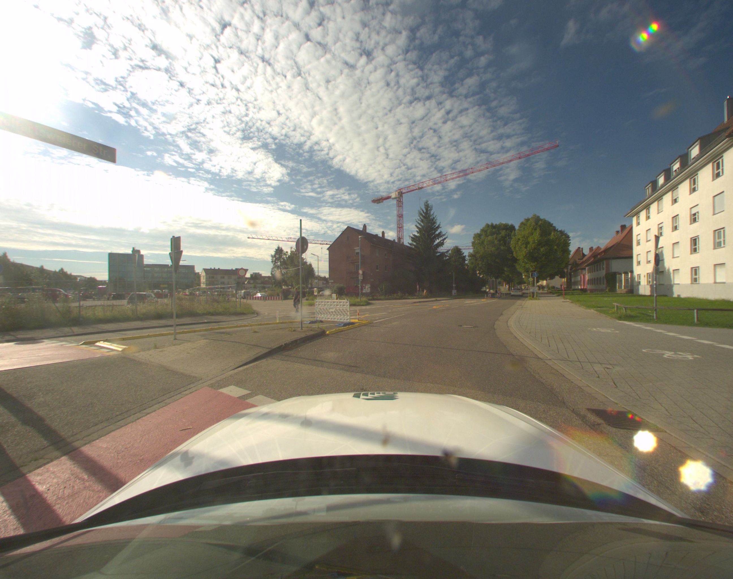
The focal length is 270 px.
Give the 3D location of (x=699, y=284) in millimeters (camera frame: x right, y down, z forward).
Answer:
(28657, -263, 23965)

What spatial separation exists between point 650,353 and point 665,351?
62 cm

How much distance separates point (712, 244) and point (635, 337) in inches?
964

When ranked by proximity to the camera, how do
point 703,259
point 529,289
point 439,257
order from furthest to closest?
point 439,257 > point 529,289 > point 703,259

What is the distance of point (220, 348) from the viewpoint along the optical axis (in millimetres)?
6614

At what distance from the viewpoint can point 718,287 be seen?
847 inches

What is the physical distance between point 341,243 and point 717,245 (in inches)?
1767

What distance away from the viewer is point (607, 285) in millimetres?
55074

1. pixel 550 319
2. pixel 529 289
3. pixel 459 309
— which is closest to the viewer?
pixel 550 319

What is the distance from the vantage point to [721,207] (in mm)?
21182

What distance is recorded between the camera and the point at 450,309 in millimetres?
20747

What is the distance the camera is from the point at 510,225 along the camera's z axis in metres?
68.9

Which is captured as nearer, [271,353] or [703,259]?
[271,353]

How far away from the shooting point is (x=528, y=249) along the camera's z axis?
35.2m

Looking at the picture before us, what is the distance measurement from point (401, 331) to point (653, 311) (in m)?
14.5

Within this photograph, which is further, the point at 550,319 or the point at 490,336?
the point at 550,319

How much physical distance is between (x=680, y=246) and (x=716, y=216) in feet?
21.2

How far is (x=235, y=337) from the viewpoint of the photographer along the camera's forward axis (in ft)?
26.0

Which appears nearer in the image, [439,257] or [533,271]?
[533,271]

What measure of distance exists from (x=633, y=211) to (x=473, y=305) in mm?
31794

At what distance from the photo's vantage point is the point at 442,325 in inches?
454

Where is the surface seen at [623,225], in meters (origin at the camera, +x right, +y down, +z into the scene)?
(55.20, -13.52, 60.09)

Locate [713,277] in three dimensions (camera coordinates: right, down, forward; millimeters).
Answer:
(27525, -819, 22083)
